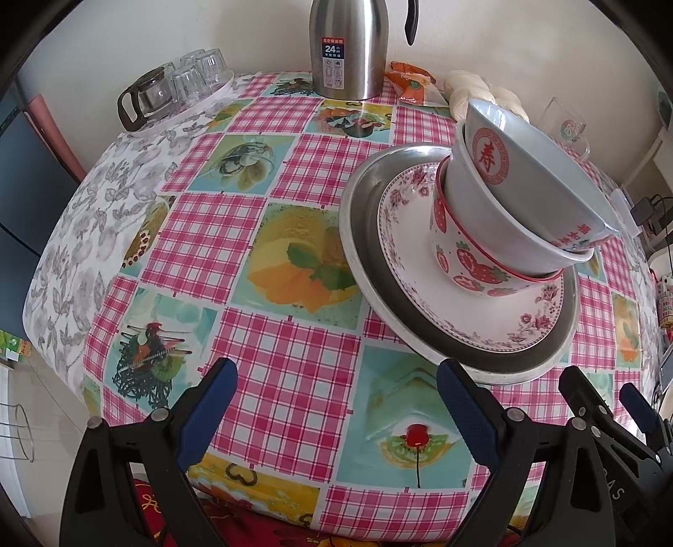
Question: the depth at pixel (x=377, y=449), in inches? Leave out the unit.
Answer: 7

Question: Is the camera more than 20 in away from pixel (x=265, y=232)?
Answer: No.

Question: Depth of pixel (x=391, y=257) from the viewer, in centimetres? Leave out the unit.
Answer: 17

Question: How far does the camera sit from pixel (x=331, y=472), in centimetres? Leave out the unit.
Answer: 16

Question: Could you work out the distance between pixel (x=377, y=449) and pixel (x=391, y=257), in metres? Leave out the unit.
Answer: 0.15

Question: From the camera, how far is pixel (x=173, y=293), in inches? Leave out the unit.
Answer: 9

